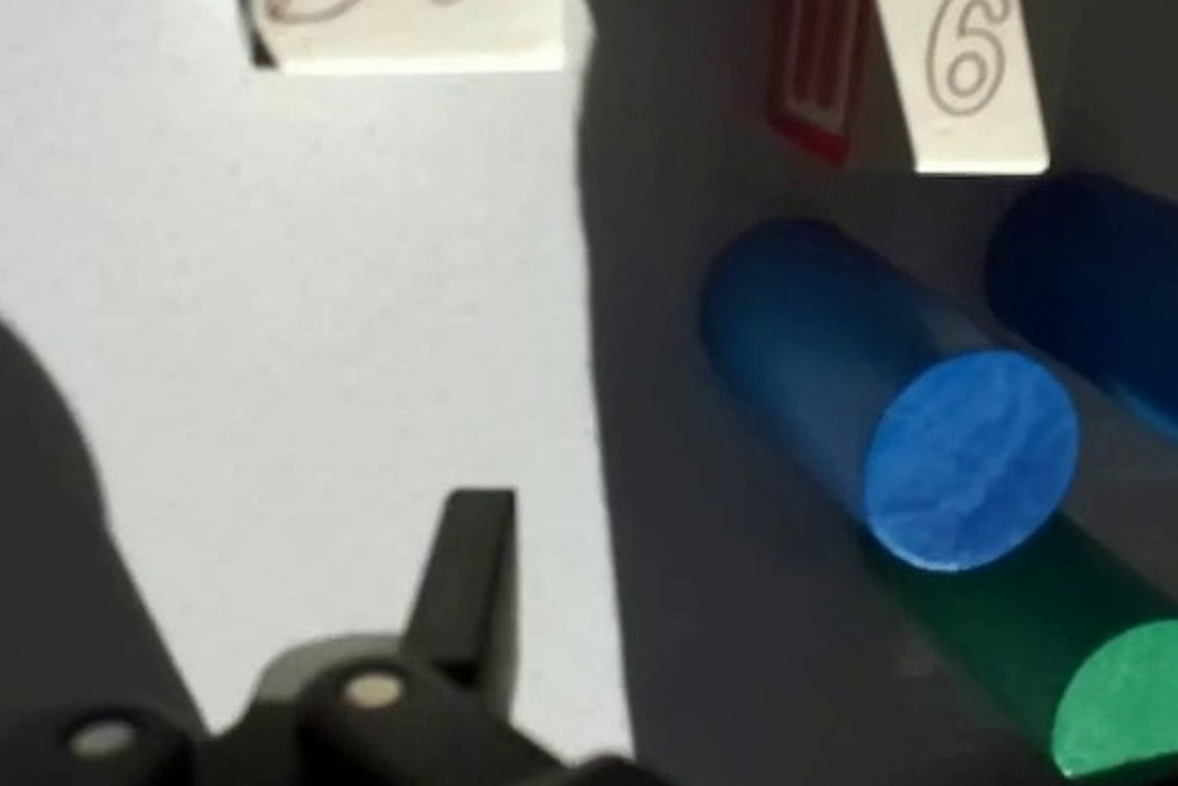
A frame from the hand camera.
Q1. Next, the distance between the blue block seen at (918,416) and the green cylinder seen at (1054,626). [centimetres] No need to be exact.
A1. approx. 5 cm

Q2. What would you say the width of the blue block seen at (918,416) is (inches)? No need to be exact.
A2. approx. 1 in

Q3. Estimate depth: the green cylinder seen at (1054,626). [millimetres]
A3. approx. 205 mm

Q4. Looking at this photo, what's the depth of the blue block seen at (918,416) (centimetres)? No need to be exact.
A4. approx. 18 cm

